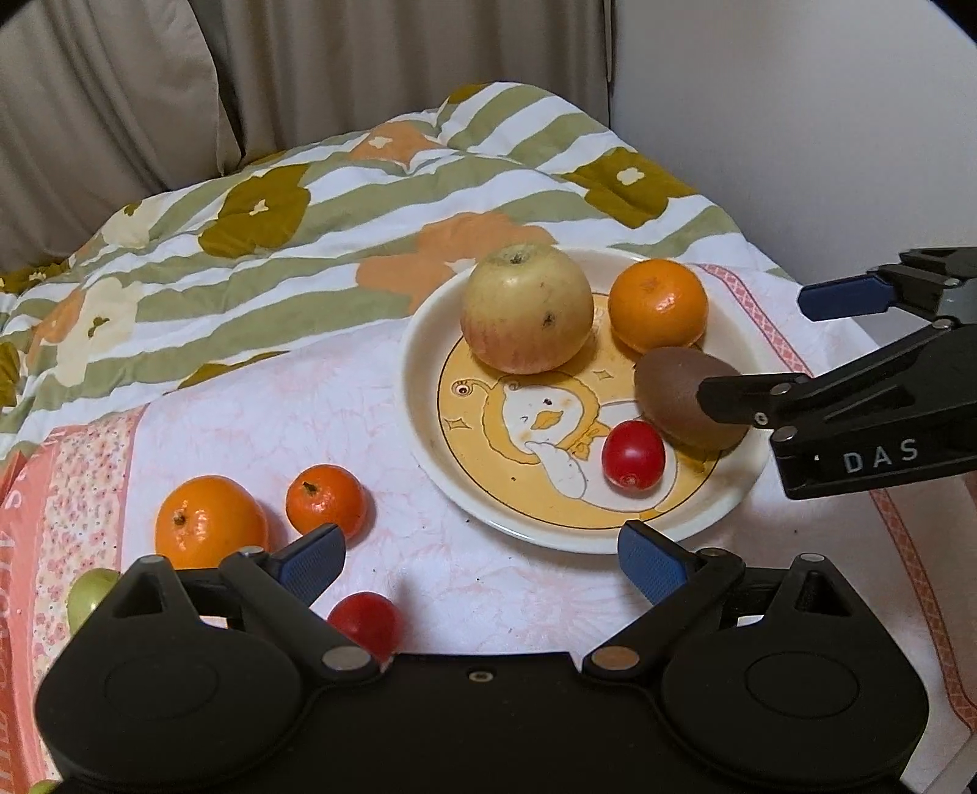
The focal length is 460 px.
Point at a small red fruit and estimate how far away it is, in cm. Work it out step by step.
Location: (632, 458)
Edges: (633, 420), (633, 491)
Size in the image = 491 - 420 = 71 px
Real size: about 3.3 cm
Distance = focal length * real size / size in the image = 460 * 3.3 / 71 = 21.4 cm
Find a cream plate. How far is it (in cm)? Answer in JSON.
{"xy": [510, 447], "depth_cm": 22.9}
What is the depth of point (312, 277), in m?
0.613
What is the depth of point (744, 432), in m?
0.197
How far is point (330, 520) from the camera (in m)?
0.196
